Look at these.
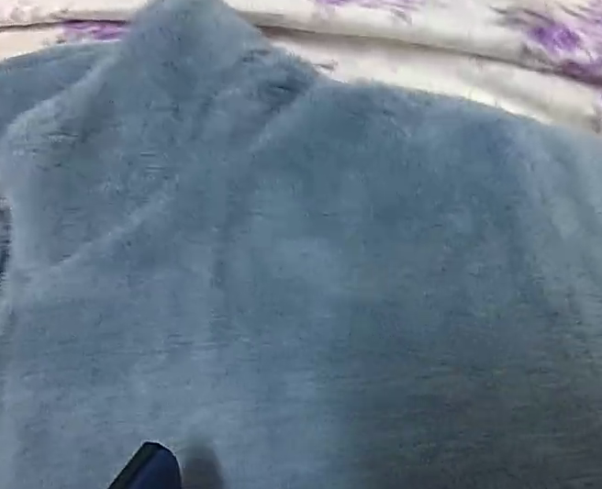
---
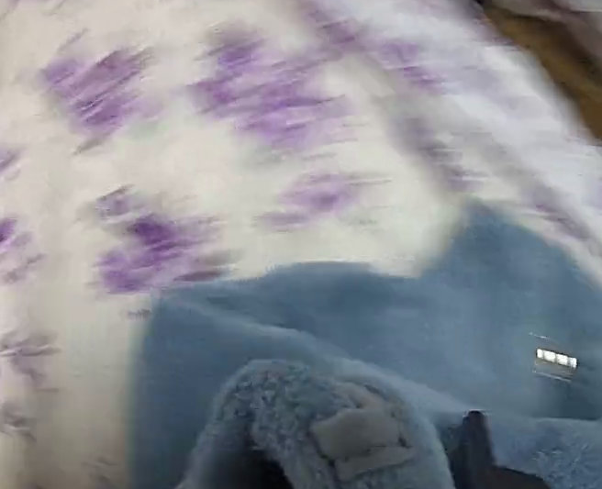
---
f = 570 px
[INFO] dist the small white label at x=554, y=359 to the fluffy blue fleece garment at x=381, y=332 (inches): 3.4
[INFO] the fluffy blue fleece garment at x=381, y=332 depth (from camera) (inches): 6.8
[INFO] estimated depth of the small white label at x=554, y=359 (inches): 8.2
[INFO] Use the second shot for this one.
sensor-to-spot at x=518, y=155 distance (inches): 11.0
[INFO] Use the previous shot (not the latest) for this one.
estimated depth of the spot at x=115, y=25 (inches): 8.3
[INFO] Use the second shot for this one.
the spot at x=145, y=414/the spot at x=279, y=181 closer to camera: spot at x=145, y=414
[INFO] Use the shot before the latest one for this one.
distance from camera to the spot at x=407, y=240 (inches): 5.2
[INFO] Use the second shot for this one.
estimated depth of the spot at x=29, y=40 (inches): 7.8
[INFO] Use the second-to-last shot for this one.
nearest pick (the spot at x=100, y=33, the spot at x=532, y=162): spot at x=532, y=162
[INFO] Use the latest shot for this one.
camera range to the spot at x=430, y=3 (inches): 13.6
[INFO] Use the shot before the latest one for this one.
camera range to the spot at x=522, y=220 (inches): 5.1
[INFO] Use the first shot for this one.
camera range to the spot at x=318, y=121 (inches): 6.1
